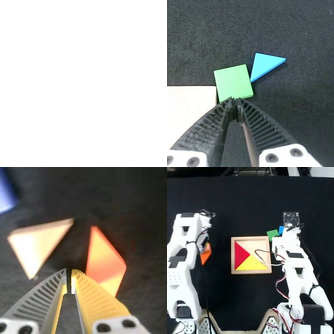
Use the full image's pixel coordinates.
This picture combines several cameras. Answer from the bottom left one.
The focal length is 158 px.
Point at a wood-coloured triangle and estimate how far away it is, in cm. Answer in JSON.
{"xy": [37, 243], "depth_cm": 10.8}
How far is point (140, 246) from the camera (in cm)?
11.7
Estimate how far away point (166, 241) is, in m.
0.116
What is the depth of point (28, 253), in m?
0.112
